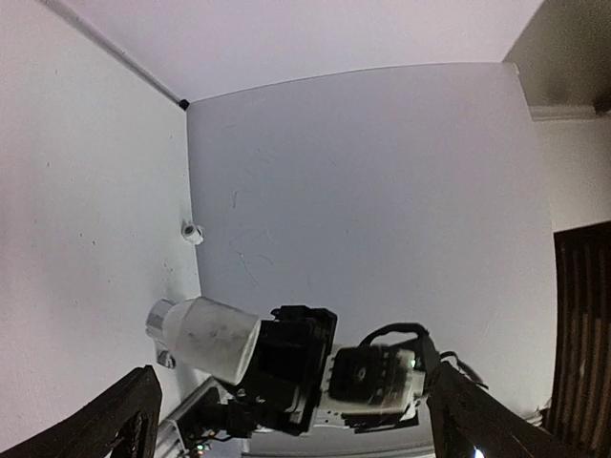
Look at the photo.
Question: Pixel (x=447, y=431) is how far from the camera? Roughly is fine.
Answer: Relative to the camera, pixel (x=447, y=431) sits at a depth of 8 cm.

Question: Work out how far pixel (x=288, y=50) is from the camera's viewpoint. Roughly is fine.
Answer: Measured from the camera, pixel (x=288, y=50) is 68 cm away.

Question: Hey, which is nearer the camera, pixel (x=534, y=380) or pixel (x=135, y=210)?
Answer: Checking pixel (x=534, y=380) against pixel (x=135, y=210), the one with less depth is pixel (x=135, y=210).

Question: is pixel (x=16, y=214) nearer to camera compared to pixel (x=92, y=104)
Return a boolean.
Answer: true

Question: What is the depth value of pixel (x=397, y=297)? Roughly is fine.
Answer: Along the camera's viewing axis, pixel (x=397, y=297) is 76 cm out.

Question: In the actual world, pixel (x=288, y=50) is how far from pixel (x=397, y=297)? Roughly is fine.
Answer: The 3D distance between pixel (x=288, y=50) and pixel (x=397, y=297) comes to 65 cm.

